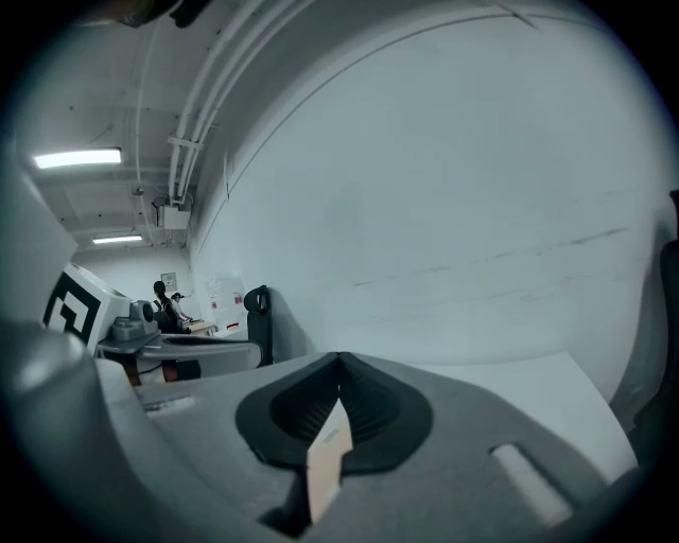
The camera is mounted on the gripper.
### In three-dimensional space, how far apart are the surface at 433,162 and the surface at 350,170 (cm)? Number only.
31.1

### In three-dimensional space, how far apart are the surface at 450,329 and the surface at 412,270 (cm)? Number only.
22.5

### In three-dimensional space, how far apart are the surface at 280,200 and the surface at 270,181 (cm)? Number only.
20.5

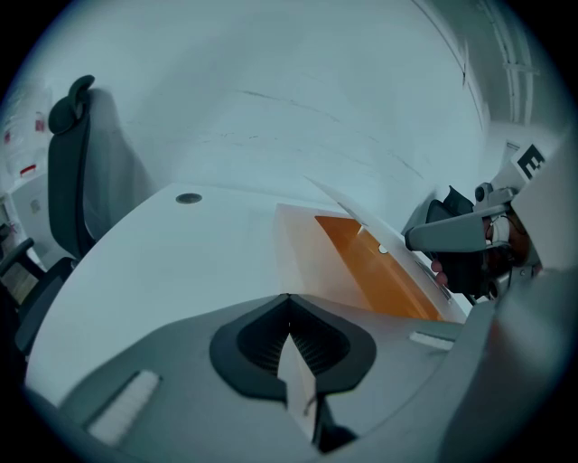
### In three-dimensional space, how far apart are the surface at 375,214 and the surface at 193,269 (cm)? Number only.
79.2

### In three-dimensional space, how far apart are the surface at 200,297 and the surface at 191,202 (cm)? Number only.
26.2

### In three-dimensional space, how far apart are the surface at 250,170 and the surface at 163,233 (cm)? Number only.
32.4

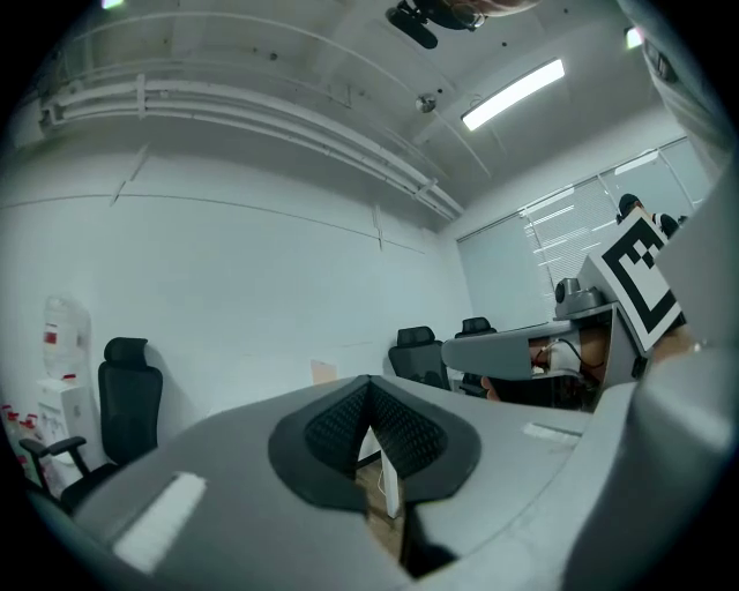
### In three-dimensional space, how far apart are the surface at 299,264 and the surface at 239,290 (cm)? Number only.
47.7

### In three-dimensional space, how far apart are the surface at 281,150 and the surface at 378,149 (cm)? Number only.
104.8

### In three-dimensional space, how far apart are the surface at 260,196 and the surface at 407,272 (cm)? Number only.
169.7

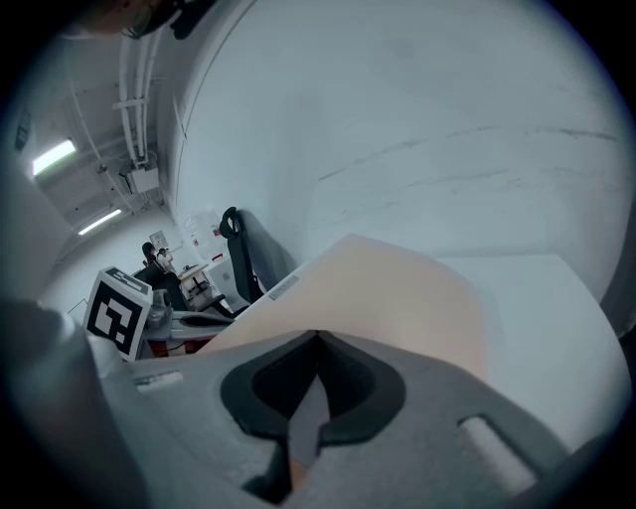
### In three-dimensional space, how far apart are the surface at 257,180 and the surface at 249,186 (cm)? Number only.
8.7

### In three-dimensional space, how far apart are the surface at 275,146 and the surface at 197,286 (cm)? Number only.
466.7

### In three-dimensional space, how far apart are the surface at 336,197 and the surface at 241,202 (cm)? Number only.
63.9

